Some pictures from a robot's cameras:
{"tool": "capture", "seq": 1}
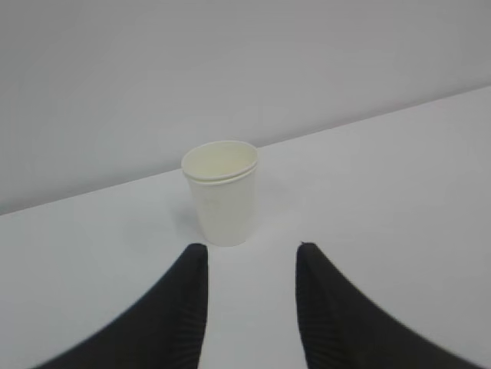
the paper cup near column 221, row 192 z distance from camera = 33.1 centimetres
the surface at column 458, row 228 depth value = 36.6 centimetres
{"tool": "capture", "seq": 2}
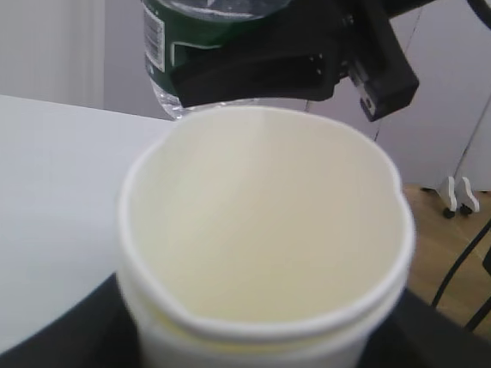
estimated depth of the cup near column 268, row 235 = 13.7 centimetres
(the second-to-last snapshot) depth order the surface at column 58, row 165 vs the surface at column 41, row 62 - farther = the surface at column 58, row 165
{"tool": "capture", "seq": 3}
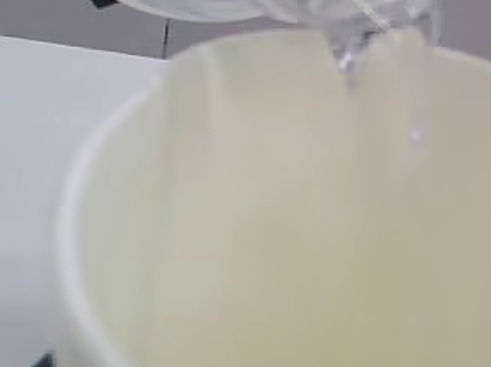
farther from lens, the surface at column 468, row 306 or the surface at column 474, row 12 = the surface at column 474, row 12
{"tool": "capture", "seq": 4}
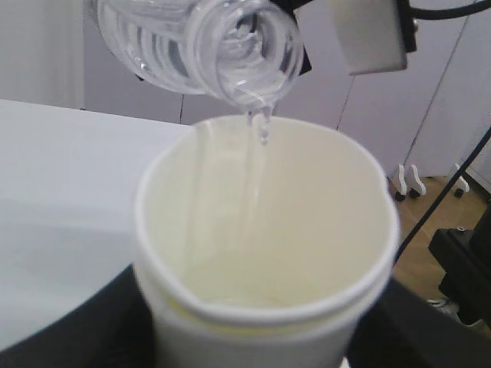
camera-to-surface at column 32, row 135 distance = 39.0 centimetres
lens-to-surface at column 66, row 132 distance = 40.9 centimetres
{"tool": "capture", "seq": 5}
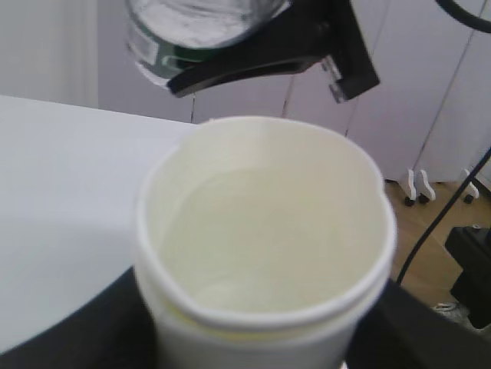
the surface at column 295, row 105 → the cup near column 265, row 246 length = 169.8 centimetres
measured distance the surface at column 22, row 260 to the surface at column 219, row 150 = 19.9 centimetres
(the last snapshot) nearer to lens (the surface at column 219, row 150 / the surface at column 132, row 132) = the surface at column 219, row 150
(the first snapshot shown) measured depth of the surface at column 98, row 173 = 50.3 centimetres
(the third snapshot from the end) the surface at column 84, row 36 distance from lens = 166.7 centimetres
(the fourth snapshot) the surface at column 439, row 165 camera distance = 242.4 centimetres
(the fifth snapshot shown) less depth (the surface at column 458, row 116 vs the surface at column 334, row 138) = the surface at column 334, row 138
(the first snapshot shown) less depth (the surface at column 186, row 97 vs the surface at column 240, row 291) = the surface at column 240, row 291
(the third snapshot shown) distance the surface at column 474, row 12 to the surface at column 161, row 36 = 71.6 centimetres
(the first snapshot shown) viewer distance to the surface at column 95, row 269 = 35.8 centimetres
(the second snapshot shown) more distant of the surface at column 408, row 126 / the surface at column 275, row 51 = the surface at column 408, row 126
